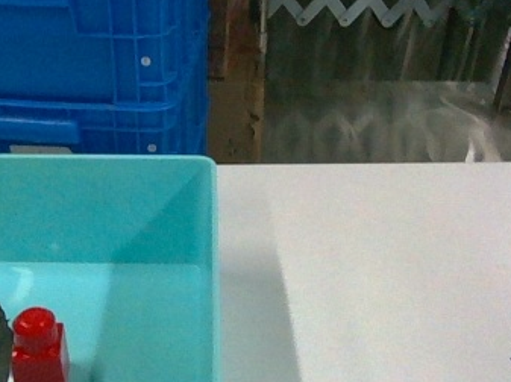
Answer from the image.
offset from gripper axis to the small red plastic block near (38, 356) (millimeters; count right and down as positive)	(-110, 214)
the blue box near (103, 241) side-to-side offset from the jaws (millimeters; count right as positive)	-94
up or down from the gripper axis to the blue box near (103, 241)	down
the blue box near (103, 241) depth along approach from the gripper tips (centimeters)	32
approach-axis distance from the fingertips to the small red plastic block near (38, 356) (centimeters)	18
